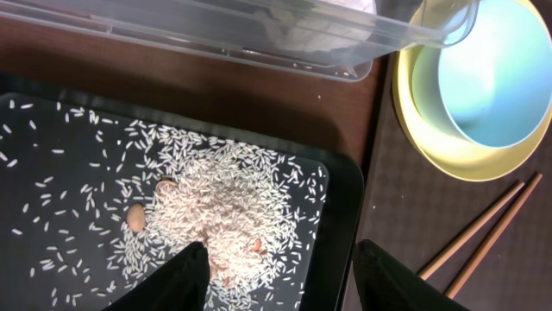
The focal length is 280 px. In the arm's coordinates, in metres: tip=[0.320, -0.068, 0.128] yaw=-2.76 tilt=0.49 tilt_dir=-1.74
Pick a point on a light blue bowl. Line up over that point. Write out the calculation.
Light blue bowl: pixel (481, 79)
Where the gripper would land: (232, 192)
Offset right in the picture ≈ 0.242 m
Offset up in the picture ≈ 0.103 m
Picture right, in the arm's axes = (cos(yaw), sin(yaw)) = (cos(-2.76), sin(-2.76)) = (-0.928, -0.372)
Picture up, in the arm's axes = (-sin(yaw), cos(yaw)) = (0.372, -0.928)
Move = offset right · picture right + offset up · picture up = 0.242 · (-0.928, -0.372) + 0.103 · (0.372, -0.928) = (-0.186, -0.186) m
Target = tip + move = (0.320, -0.068) + (-0.186, -0.186) = (0.134, -0.254) m
Length of the move = √((-0.186)² + (-0.186)²) = 0.263 m
Lined up before the move (within 0.02 m)? 0.263 ≥ 0.02, so no
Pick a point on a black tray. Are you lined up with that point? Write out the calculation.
Black tray: pixel (329, 263)
Where the gripper would land: (232, 192)
Offset right in the picture ≈ 0.080 m
Offset up in the picture ≈ -0.062 m
Picture right, in the arm's axes = (cos(yaw), sin(yaw)) = (cos(-2.76), sin(-2.76)) = (-0.928, -0.372)
Picture up, in the arm's axes = (-sin(yaw), cos(yaw)) = (0.372, -0.928)
Move = offset right · picture right + offset up · picture up = 0.080 · (-0.928, -0.372) + (-0.062) · (0.372, -0.928) = (-0.097, 0.028) m
Target = tip + move = (0.320, -0.068) + (-0.097, 0.028) = (0.223, -0.040) m
Length of the move = √((-0.097)² + 0.028²) = 0.101 m
Lined up (within 0.02 m)? 0.101 ≥ 0.02, so no
